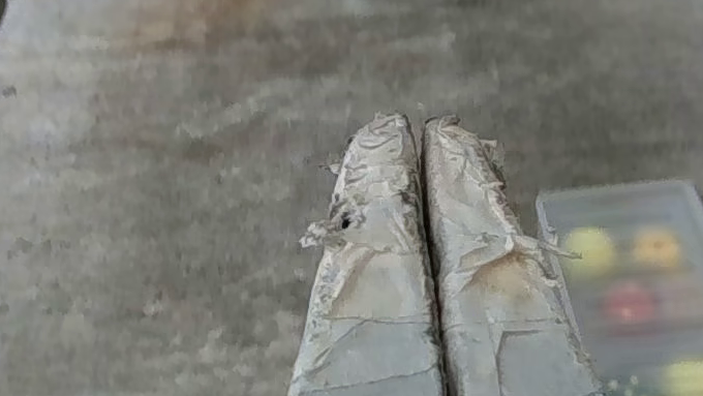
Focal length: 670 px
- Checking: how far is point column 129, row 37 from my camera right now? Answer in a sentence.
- Point column 129, row 37 appears at a camera distance of 113.4 cm.
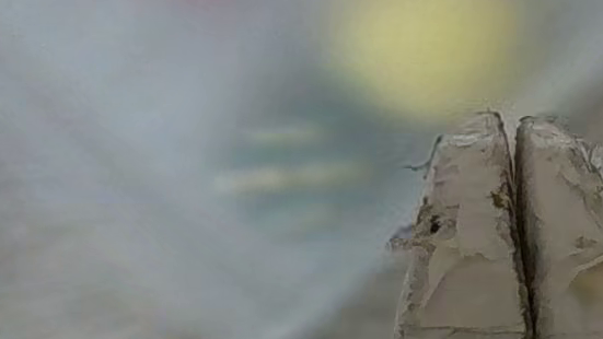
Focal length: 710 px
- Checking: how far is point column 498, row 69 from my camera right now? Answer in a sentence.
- Point column 498, row 69 appears at a camera distance of 29.7 cm.
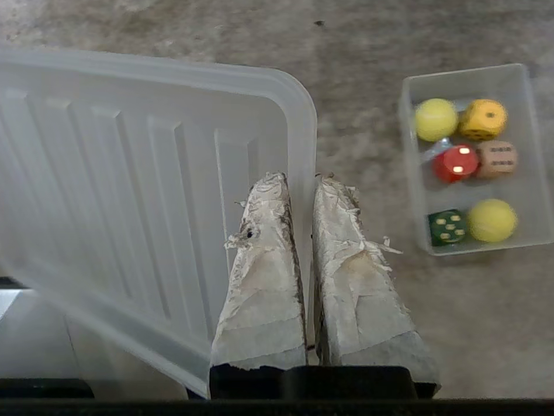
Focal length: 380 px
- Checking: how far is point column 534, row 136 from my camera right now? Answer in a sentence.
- Point column 534, row 136 appears at a camera distance of 56.4 cm.
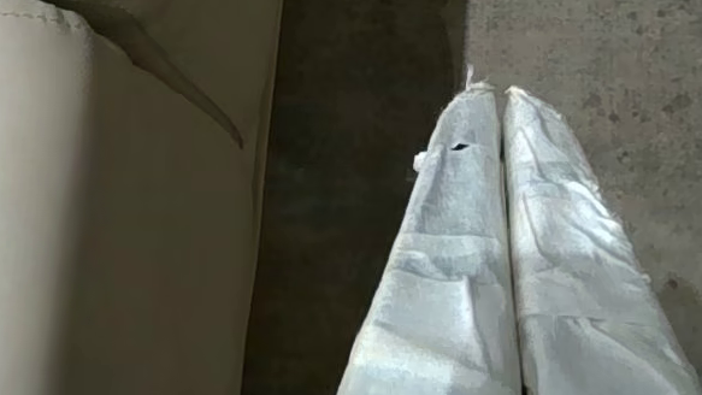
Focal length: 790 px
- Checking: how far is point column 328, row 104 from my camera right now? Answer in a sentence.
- Point column 328, row 104 appears at a camera distance of 68.7 cm.
